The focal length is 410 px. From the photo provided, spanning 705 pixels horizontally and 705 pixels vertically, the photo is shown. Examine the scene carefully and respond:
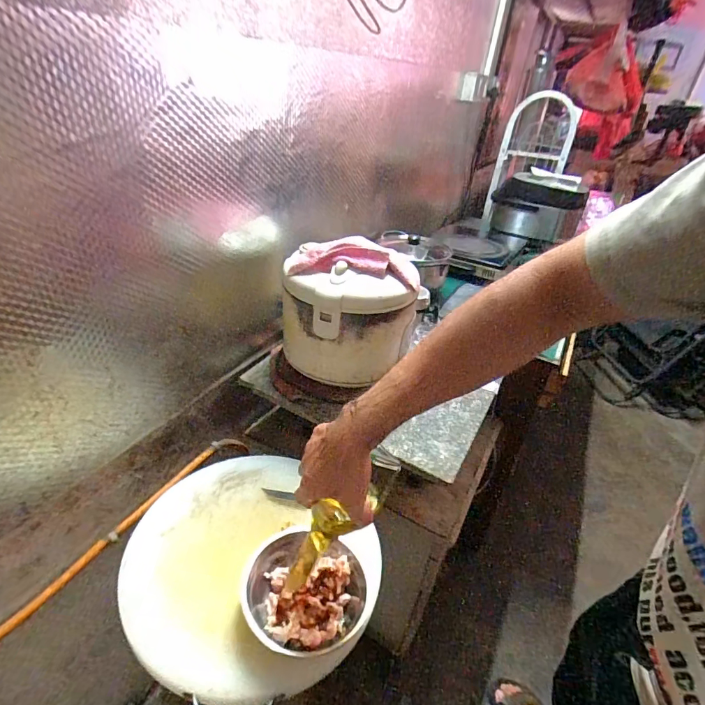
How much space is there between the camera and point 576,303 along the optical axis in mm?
341

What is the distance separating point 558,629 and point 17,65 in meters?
1.860

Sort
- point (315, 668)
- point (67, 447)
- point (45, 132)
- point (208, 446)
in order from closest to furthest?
1. point (45, 132)
2. point (315, 668)
3. point (67, 447)
4. point (208, 446)

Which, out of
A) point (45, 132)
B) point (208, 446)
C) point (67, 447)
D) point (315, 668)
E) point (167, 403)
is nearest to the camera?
point (45, 132)

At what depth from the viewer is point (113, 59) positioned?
1.593ft

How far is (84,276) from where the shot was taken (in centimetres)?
54.6

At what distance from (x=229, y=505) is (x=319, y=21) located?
92.1cm

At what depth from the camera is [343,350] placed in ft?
2.570

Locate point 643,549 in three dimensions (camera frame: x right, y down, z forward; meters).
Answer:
(1.179, 0.800, 1.647)

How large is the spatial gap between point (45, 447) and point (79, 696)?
0.625 meters

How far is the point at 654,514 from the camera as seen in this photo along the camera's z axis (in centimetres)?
177.4

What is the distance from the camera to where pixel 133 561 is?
58.0 cm

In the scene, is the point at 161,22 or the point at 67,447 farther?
the point at 67,447

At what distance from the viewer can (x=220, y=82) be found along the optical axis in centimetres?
62.7

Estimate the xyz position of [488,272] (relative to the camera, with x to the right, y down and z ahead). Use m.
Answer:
(0.482, -0.283, 1.440)

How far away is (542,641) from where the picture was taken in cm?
132.9

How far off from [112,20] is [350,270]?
45.5cm

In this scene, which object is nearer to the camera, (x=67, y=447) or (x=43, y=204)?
(x=43, y=204)

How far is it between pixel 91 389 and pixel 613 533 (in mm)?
1964

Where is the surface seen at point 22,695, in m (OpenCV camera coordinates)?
(-0.568, 0.591, 0.700)

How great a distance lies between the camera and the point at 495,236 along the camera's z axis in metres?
1.863

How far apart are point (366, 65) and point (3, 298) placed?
99.3 centimetres

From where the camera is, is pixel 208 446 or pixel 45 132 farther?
pixel 208 446
